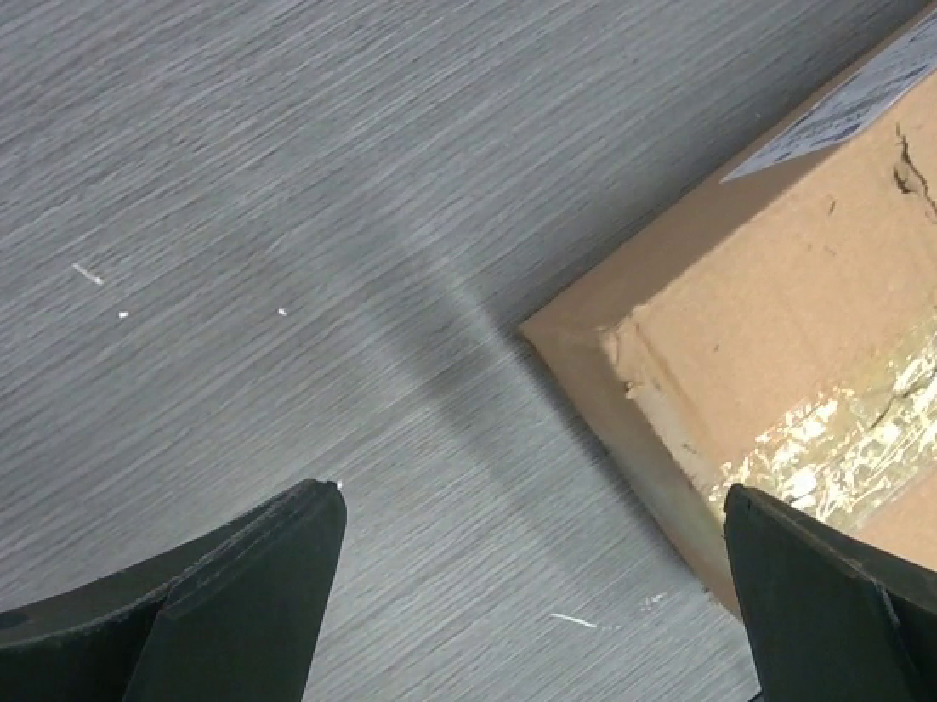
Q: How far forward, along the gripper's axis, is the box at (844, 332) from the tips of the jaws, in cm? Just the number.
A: 6.7
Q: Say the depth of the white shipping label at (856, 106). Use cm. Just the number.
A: 21.9
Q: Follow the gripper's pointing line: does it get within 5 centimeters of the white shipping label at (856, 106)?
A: no
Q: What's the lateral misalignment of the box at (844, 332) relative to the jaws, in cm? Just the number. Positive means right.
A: 9.5
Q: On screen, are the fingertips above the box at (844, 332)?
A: no
